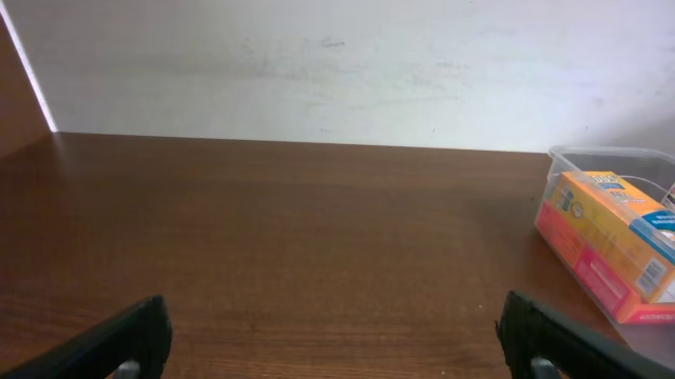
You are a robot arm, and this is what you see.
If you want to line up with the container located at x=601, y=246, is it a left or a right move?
Right.
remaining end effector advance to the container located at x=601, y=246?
Approximately 0.188m.
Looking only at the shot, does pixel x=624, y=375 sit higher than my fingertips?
No.
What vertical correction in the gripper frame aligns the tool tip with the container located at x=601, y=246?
0.113m down.
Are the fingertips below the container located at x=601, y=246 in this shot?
Yes.
